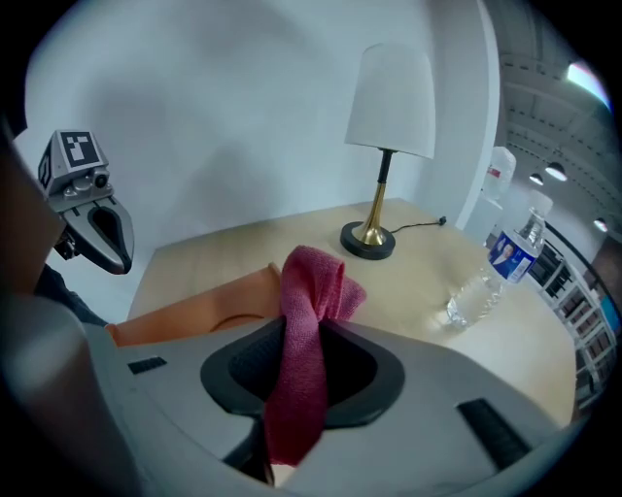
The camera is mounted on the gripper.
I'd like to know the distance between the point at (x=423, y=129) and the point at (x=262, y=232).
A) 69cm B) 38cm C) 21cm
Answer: B) 38cm
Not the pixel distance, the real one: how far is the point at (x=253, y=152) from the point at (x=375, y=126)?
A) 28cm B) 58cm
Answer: A) 28cm
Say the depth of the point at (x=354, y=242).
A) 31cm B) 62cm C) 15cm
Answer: A) 31cm
